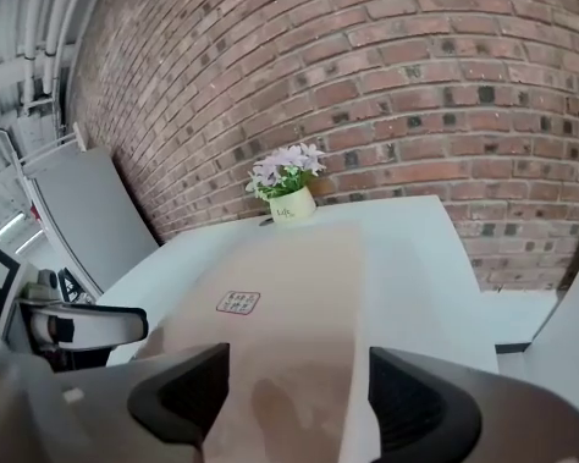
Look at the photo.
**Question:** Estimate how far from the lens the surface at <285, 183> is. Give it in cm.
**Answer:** ~43.1 cm

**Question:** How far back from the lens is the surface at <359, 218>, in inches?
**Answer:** ~15.6 in

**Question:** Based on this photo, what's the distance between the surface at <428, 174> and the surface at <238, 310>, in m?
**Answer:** ~0.506 m

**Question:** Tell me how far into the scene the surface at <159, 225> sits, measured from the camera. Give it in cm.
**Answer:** ~113.2 cm

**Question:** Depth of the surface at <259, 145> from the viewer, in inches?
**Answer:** ~22.1 in

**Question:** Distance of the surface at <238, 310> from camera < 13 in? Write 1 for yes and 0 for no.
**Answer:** 1

